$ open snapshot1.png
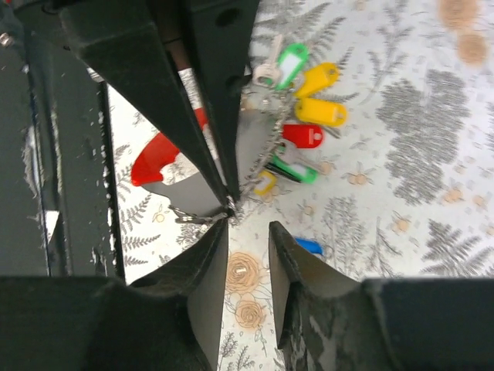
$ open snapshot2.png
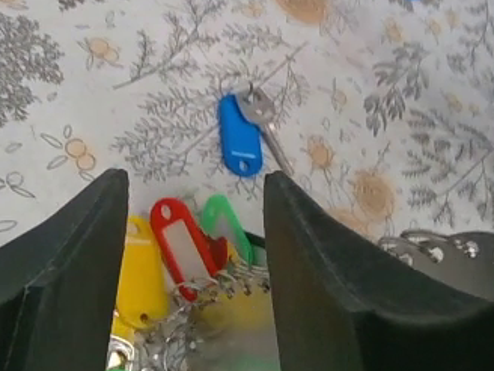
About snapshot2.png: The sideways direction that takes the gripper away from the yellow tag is right.
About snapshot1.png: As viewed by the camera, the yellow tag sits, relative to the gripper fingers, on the right.
